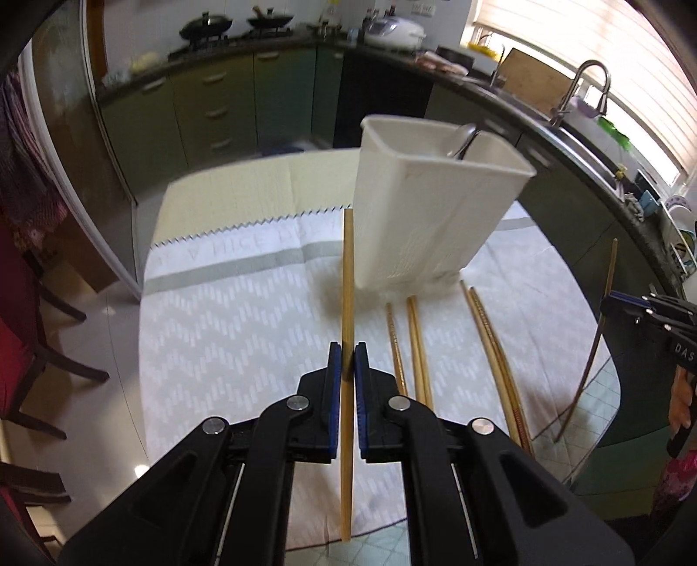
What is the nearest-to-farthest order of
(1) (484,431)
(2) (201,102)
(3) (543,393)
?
(1) (484,431) < (3) (543,393) < (2) (201,102)

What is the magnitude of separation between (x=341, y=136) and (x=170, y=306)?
1538mm

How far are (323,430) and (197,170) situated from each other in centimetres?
180.9

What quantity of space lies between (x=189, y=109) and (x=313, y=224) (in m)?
1.41

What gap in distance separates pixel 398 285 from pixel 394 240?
0.08 m

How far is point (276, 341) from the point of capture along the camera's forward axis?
0.24 metres

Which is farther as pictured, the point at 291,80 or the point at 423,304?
the point at 291,80

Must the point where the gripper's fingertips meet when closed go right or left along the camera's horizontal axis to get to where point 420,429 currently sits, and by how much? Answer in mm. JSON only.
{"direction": "right", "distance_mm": 21}

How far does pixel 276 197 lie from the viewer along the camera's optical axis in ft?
1.12

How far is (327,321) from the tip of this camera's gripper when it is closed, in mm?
125

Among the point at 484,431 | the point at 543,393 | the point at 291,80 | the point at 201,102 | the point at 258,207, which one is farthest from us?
the point at 291,80

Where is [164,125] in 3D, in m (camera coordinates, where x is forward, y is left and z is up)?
(1.014, 0.994, 0.877)

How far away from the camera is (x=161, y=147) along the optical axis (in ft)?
3.64

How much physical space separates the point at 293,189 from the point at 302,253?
0.12m

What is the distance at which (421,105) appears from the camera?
89.5 cm

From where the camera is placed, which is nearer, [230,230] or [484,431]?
[484,431]

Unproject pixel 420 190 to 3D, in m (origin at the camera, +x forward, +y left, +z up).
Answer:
(0.167, -0.050, 0.064)

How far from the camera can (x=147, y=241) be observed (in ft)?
3.74

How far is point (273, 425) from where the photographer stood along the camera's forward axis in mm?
68

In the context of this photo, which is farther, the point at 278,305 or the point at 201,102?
the point at 201,102

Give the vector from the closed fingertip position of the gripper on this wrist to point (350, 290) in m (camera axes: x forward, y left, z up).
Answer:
(0.016, -0.002, 0.033)

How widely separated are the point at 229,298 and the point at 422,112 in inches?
42.44

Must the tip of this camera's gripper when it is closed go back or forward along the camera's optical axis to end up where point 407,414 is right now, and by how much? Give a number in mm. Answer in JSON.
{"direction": "back", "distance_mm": 57}

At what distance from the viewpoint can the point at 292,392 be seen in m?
0.21

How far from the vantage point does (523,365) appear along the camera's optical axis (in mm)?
248

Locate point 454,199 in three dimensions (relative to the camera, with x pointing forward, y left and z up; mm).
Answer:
(182, -81, 65)

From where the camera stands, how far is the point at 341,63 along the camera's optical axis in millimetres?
1078
